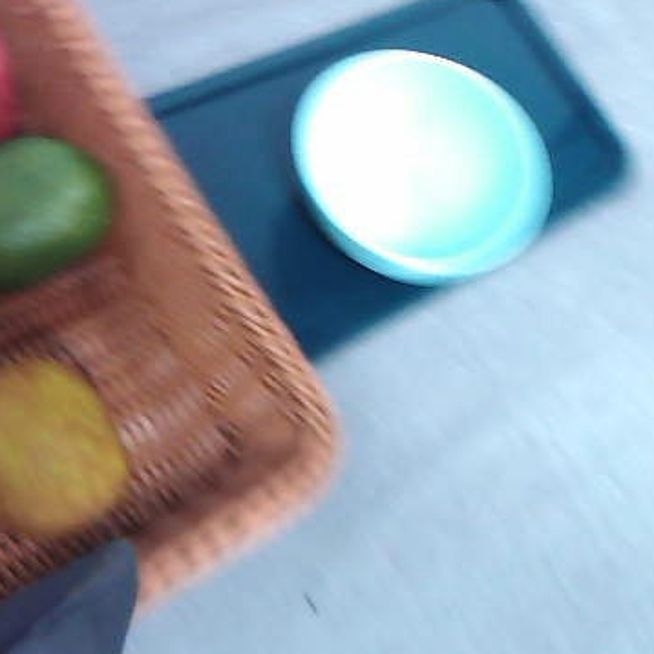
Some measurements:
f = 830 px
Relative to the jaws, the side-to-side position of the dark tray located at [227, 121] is 12 cm left.
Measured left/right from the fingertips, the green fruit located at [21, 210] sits 17 cm left.
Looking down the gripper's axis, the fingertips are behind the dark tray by 36 cm.
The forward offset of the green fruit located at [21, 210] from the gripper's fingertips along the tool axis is 23 cm.
